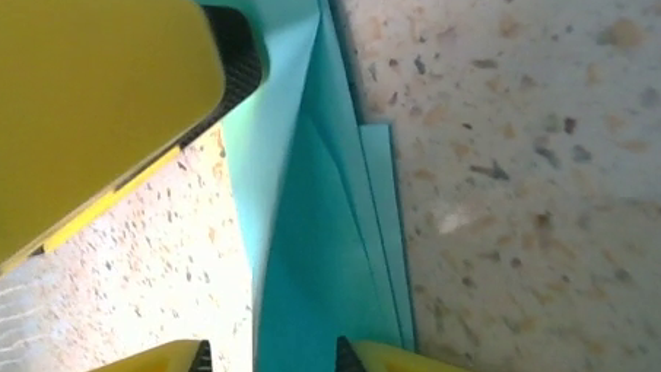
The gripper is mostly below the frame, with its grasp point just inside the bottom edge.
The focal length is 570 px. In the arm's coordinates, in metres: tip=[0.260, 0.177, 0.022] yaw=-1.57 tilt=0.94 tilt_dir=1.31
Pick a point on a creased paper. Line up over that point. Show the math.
Creased paper: at (308, 238)
Where the gripper would land: (335, 340)
Gap right in the picture ≈ -0.008 m
Gap up in the picture ≈ 0.016 m
Picture right, in the arm's axes = (cos(yaw), sin(yaw)) = (cos(-1.57), sin(-1.57)) = (0.001, -1.000)
Picture up, in the arm's axes = (-sin(yaw), cos(yaw)) = (1.000, 0.001)
Move = gap right × picture right + gap up × picture up = -0.008 × (0.001, -1.000) + 0.016 × (1.000, 0.001) = (0.016, 0.008) m
Target = tip + move = (0.260, 0.177) + (0.016, 0.008) = (0.276, 0.185) m
Distance to move = √(0.016² + 0.008²) = 0.018 m
Lined up already (within 0.02 m)? 0.018 < 0.02, so yes
